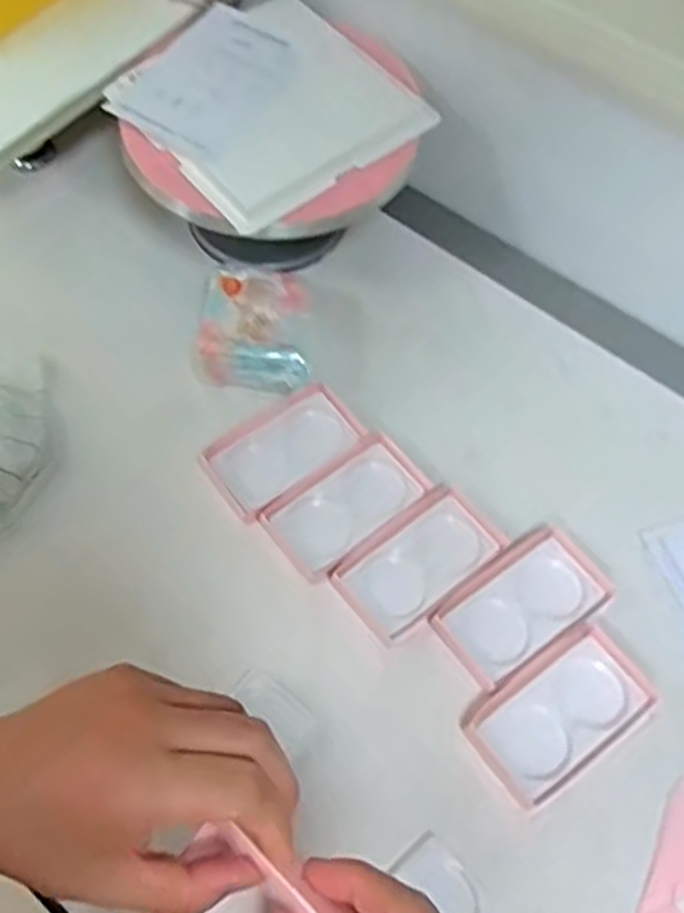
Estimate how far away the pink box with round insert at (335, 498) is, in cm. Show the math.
Edge pixels: (284, 554), (404, 454)
Actual size ≈ 14.5 cm
Apparent size = √((404 - 284)² + (554 - 454)²) = 156 px
Focal length ≈ 850 px
Distance from the camera = focal length · actual size / apparent size = 850 · 14.5 / 156 = 79.0 cm
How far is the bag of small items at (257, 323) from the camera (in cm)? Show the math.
Edge pixels: (251, 270), (251, 389)
Actual size ≈ 11.9 cm
Apparent size = 389 - 270 = 119 px
Distance from the camera = focal length · actual size / apparent size = 850 · 11.9 / 119 = 85.0 cm
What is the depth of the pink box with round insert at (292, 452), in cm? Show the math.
Edge pixels: (219, 492), (341, 401)
Actual size ≈ 14.5 cm
Apparent size = √((341 - 219)² + (492 - 401)²) = 152 px
Distance from the camera = focal length · actual size / apparent size = 850 · 14.5 / 152 = 81.1 cm
